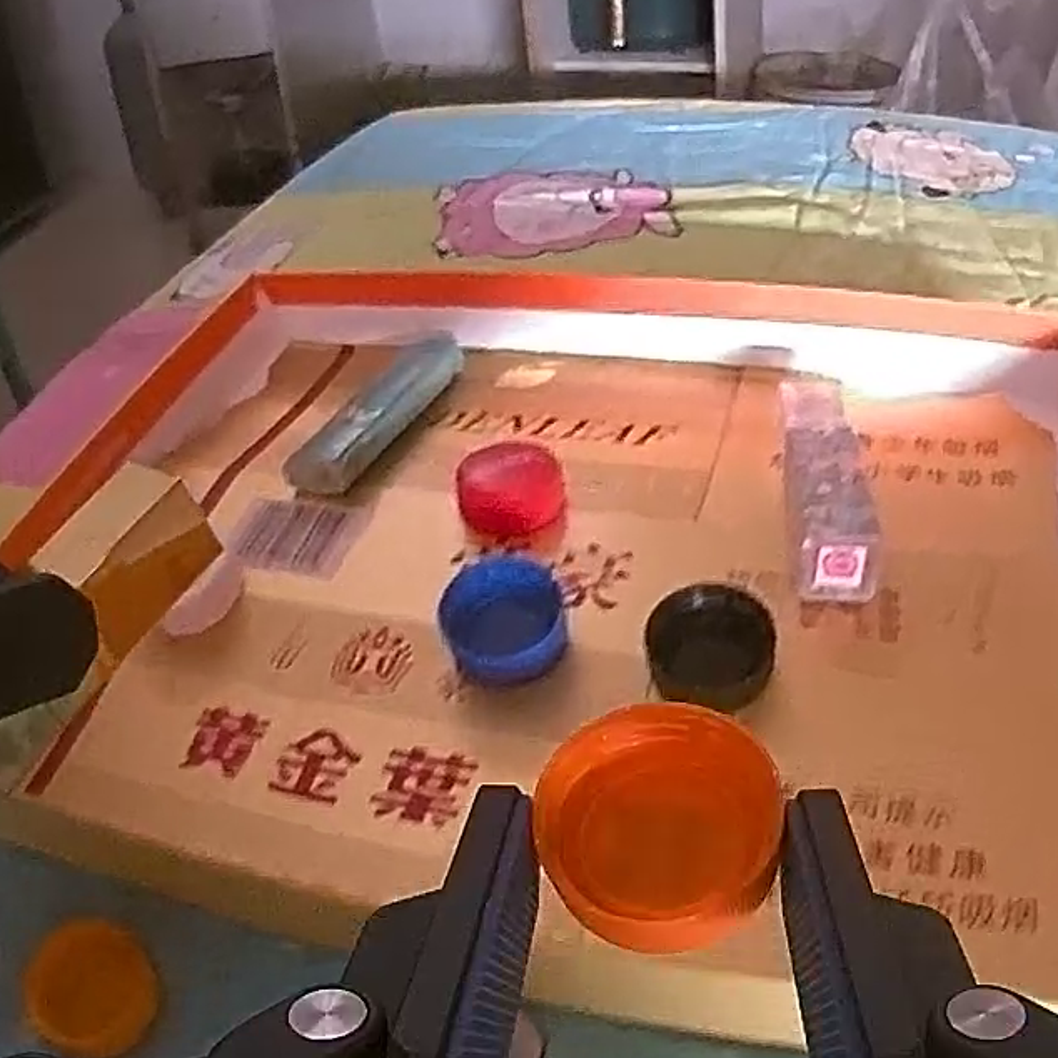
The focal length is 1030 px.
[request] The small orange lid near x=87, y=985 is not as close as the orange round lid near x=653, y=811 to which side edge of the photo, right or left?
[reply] right
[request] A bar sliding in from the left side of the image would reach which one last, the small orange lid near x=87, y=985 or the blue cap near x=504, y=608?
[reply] the blue cap
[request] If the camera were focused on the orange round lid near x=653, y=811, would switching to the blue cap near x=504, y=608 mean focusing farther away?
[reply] yes
